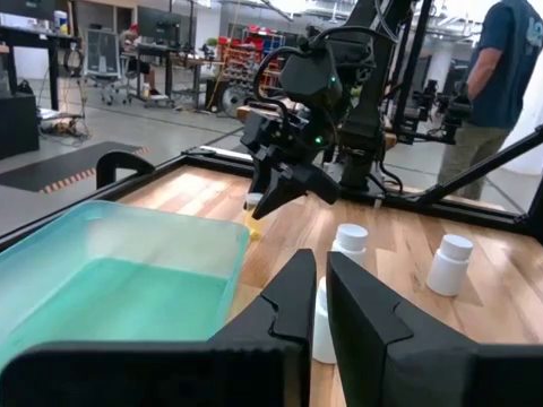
Q1. Scanning the image like a line of Arabic text, which would you come to first, the small yellowish bottle @ x=250, y=204 or the white bottle @ x=351, y=237?
A1. the white bottle

Q2. Of the white bottle @ x=351, y=237 or the small yellowish bottle @ x=250, y=204, which one would someone be wrong to call the one on the right in this photo?
A2. the small yellowish bottle

